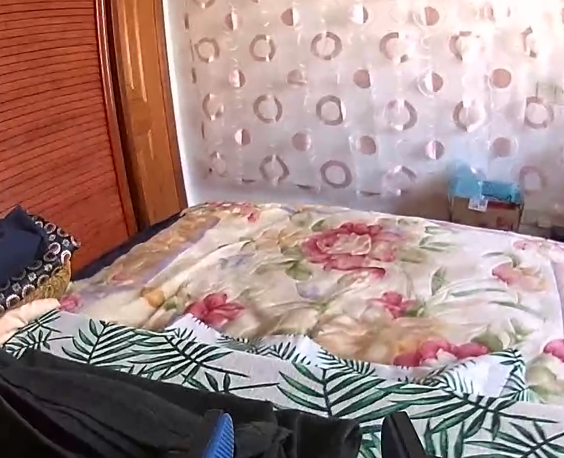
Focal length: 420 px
### depth from camera for the point at (497,246)
No need to be exact.
105 cm

### What depth would a depth sensor at the camera report for the point at (18,414)? No need to be exact.
17 cm

### Let me know the depth of the point at (534,332). No need to be exact.
69 cm

### What's the camera depth reading for the point at (501,310)? No need to be exact.
77 cm

